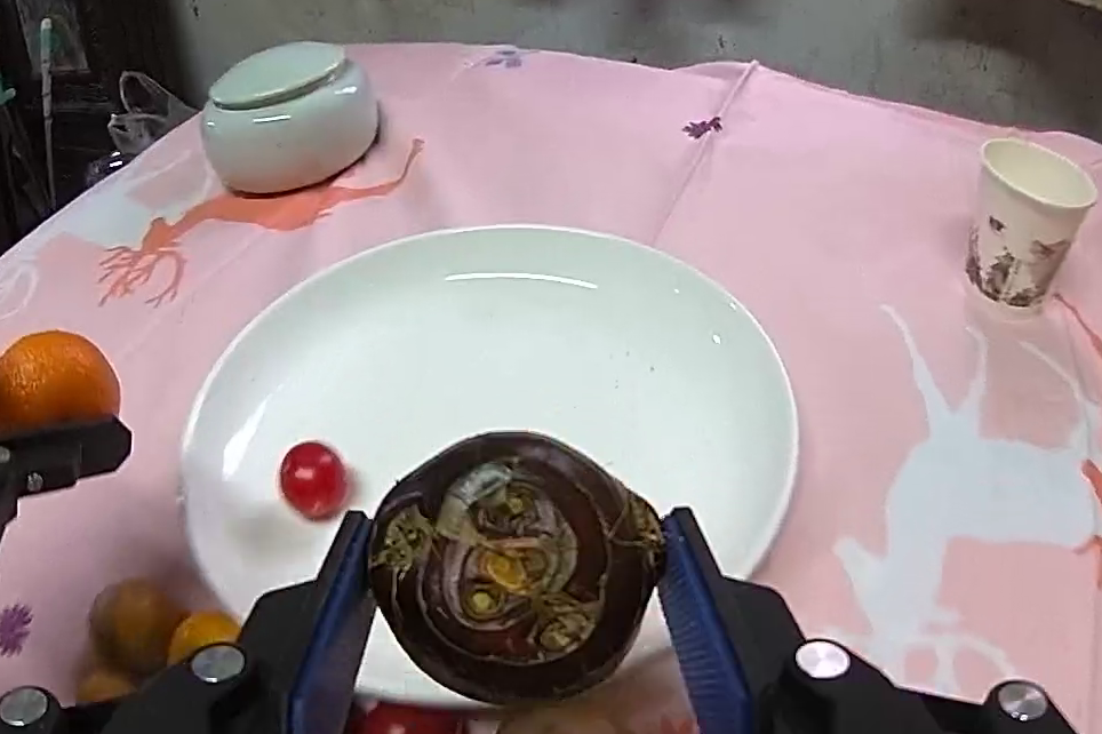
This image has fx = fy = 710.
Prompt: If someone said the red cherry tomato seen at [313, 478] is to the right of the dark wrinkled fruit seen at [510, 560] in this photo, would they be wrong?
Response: yes

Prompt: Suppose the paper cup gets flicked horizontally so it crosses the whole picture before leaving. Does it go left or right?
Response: left

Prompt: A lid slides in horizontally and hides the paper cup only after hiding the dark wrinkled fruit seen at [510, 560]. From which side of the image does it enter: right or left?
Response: left

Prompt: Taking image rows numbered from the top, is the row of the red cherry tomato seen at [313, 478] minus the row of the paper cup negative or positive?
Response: positive

